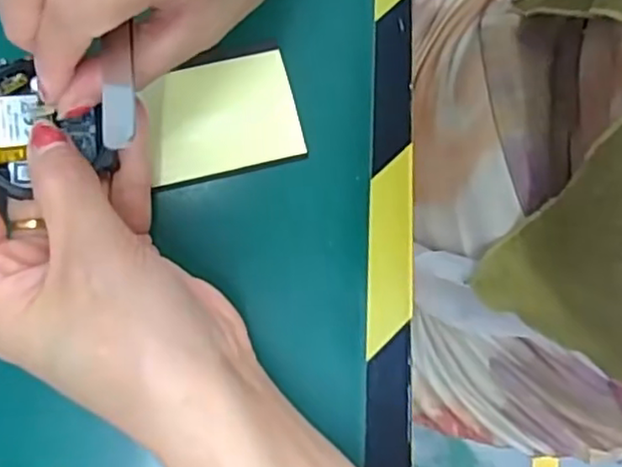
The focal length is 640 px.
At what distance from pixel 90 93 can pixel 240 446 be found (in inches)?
4.58

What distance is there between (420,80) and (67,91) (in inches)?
11.57

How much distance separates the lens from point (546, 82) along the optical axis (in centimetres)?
37.3

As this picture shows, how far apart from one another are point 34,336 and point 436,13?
383 millimetres

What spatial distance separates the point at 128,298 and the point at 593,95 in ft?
0.87

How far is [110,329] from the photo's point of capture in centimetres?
17.9

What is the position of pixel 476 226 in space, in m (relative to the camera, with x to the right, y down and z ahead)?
(0.092, -0.007, 0.391)

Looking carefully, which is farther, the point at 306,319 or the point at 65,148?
the point at 306,319

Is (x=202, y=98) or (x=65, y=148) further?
(x=202, y=98)

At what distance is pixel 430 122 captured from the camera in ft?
1.37

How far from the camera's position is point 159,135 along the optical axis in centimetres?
27.6

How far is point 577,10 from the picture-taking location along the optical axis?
326 mm

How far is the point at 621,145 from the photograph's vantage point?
25.6 cm

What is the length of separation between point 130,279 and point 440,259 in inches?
9.85

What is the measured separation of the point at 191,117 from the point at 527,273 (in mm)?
206

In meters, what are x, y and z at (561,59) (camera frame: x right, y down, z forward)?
(0.136, -0.099, 0.367)

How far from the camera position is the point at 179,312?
0.19 meters

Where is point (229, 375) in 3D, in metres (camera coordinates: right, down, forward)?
(-0.025, 0.041, 0.198)

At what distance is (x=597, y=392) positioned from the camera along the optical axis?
0.43m

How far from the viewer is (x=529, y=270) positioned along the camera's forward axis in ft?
1.23
